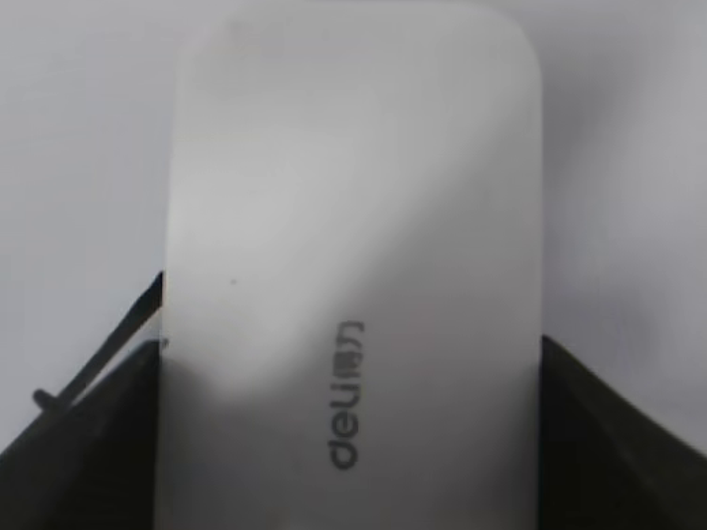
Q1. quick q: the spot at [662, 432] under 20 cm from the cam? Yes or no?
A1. Yes.

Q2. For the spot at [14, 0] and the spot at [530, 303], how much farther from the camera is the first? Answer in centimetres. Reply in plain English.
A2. Around 5.9 cm, I think.

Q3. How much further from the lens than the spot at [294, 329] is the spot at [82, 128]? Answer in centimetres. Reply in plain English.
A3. Depth difference is 6.1 cm.

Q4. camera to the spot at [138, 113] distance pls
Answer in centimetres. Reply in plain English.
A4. I'd estimate 16.2 cm.

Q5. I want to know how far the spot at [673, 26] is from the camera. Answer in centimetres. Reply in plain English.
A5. The depth is 17.1 cm.

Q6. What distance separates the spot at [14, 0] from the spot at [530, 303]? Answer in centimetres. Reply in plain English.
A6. Roughly 14.3 cm.

